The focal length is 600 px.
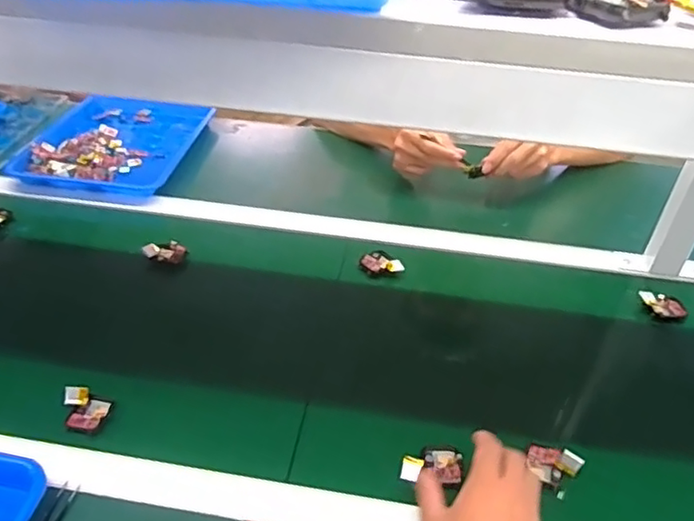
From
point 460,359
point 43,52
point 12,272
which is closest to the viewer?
point 43,52

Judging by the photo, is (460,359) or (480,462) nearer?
(480,462)

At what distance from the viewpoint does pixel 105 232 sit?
2.838ft

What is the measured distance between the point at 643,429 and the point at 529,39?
0.759 meters

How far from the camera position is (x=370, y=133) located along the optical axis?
3.242 ft

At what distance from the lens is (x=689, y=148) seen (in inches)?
12.33

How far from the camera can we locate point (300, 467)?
566 millimetres

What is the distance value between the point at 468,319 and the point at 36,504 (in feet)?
3.054

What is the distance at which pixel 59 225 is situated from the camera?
0.854 metres

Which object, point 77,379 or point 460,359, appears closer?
point 77,379

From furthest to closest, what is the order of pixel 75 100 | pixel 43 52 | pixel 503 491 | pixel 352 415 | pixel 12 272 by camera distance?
pixel 75 100
pixel 12 272
pixel 352 415
pixel 503 491
pixel 43 52

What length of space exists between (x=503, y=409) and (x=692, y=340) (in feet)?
1.565

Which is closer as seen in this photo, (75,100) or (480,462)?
(480,462)

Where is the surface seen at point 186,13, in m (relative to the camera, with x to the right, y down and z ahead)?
(-0.078, -0.120, 0.298)

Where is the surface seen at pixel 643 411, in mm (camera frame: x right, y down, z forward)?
(429, 219, 877)

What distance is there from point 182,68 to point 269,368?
23.59 inches

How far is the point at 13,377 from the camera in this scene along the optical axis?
0.612 metres

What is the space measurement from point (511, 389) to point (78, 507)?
0.896 metres

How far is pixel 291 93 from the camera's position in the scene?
12.75 inches

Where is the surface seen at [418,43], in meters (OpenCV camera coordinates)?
(0.034, -0.105, 0.298)

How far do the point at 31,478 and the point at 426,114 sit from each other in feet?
1.445

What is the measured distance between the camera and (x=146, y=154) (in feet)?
3.242

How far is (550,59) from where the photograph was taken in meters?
0.296
